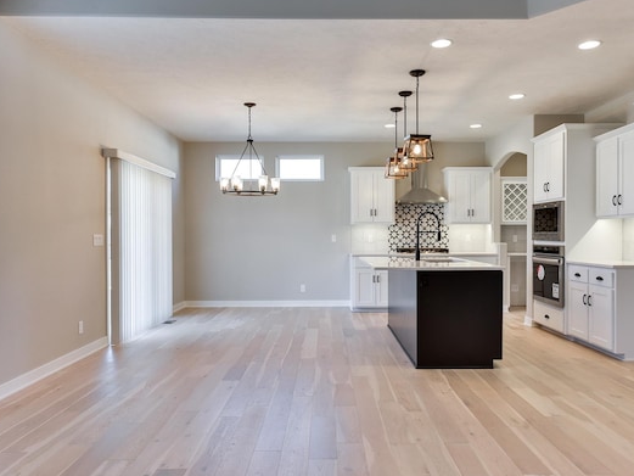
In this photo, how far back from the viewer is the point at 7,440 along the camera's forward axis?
270 cm

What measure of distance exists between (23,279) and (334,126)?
14.1 feet

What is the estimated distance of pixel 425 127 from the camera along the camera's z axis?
655 centimetres

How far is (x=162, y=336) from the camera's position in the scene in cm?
548

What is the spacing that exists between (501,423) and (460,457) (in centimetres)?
60

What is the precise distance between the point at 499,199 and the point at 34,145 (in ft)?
21.0

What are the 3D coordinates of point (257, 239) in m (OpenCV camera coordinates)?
(-1.00, 0.02, 7.63)

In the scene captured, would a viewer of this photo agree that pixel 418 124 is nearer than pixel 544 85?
No

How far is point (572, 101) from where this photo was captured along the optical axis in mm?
5192

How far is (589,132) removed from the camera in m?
5.02

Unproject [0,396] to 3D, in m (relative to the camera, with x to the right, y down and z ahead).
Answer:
(-2.30, 1.15, 3.35)

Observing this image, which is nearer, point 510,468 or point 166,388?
point 510,468

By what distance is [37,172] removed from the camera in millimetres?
3832

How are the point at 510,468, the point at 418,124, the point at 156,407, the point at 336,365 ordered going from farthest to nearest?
the point at 418,124
the point at 336,365
the point at 156,407
the point at 510,468

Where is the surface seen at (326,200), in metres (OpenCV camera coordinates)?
(0.17, -0.64, 7.59)

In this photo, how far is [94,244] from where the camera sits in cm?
478

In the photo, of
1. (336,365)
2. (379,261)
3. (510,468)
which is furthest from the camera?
(379,261)

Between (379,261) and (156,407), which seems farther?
(379,261)

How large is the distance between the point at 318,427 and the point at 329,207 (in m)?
5.10

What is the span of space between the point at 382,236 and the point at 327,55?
4106mm

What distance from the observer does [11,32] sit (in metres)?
3.52

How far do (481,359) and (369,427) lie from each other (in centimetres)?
173

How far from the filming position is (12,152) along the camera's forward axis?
11.6 ft
